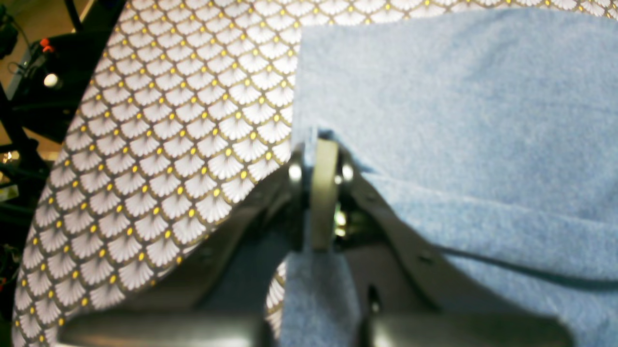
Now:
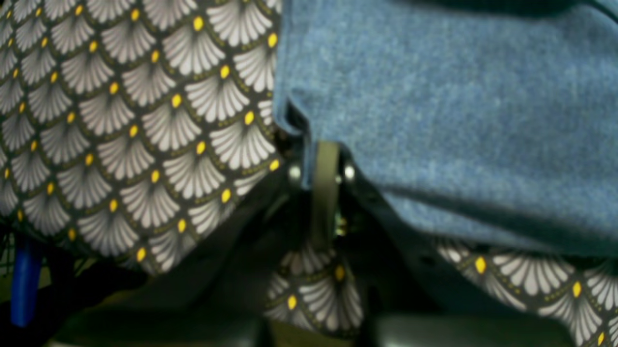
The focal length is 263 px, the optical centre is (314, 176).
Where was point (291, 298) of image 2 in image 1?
out of view
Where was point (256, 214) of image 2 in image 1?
on the gripper
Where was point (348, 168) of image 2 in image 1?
moved
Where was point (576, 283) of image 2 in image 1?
out of view
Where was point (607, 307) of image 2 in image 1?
out of view
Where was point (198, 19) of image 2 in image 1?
out of view
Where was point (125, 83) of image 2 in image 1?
out of view
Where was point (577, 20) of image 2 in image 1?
out of view
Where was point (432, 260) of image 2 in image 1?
on the gripper
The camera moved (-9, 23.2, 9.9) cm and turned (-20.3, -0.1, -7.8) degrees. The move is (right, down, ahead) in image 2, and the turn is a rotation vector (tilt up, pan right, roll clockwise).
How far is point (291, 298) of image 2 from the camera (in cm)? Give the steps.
Match in image 1: out of view, so can't triangulate
Depth by eye ≈ 11.9 cm
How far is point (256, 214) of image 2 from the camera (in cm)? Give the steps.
Match in image 1: it moves with the camera, so can't triangulate
Depth by eye ≈ 7.7 cm
